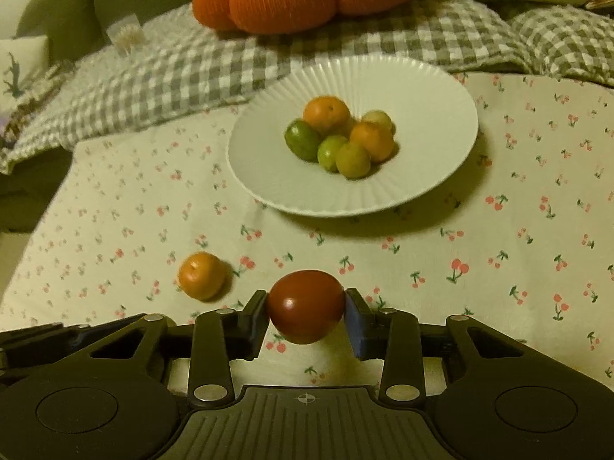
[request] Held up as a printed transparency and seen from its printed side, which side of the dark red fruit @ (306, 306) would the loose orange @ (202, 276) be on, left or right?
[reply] left
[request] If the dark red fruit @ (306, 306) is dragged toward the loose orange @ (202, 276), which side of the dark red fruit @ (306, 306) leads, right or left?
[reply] left
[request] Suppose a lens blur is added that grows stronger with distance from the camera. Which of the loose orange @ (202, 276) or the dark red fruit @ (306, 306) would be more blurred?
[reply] the loose orange
